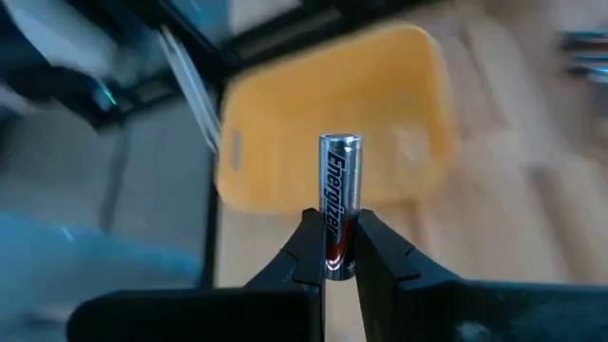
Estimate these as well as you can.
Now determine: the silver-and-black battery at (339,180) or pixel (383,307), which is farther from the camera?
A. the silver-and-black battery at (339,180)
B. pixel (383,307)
A

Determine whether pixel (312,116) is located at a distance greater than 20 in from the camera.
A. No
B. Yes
A

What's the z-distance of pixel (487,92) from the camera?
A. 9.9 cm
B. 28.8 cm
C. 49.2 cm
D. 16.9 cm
B

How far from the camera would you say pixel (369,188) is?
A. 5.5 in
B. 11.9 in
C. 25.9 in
B

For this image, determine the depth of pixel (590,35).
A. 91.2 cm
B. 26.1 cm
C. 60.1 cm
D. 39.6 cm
B

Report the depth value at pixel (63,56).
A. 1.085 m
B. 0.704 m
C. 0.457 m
C

